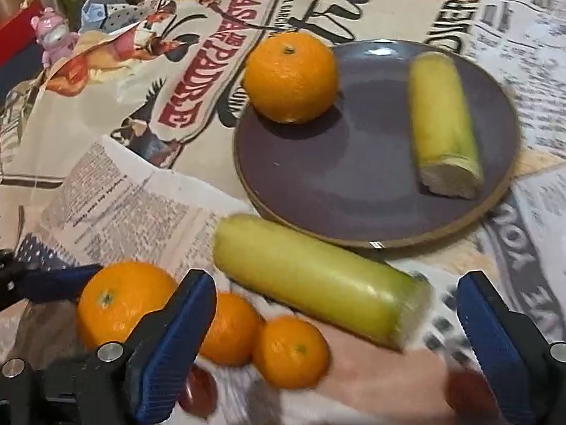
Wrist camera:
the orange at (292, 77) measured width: 0.065 metres
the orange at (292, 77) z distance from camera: 0.229 metres
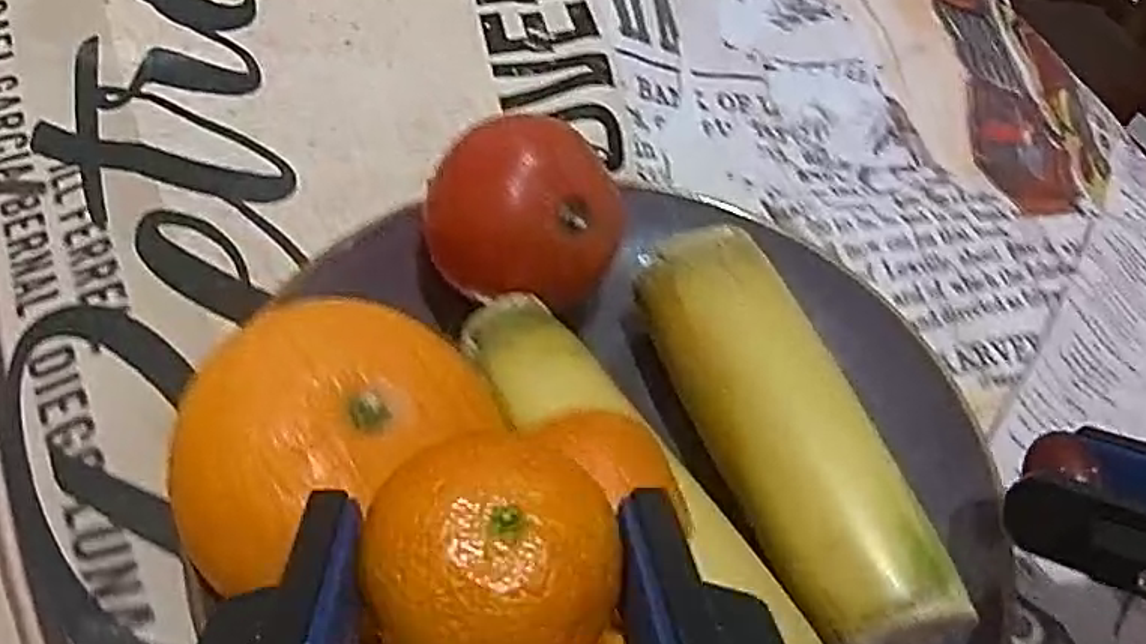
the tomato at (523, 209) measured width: 0.049 metres
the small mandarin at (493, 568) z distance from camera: 0.099 metres
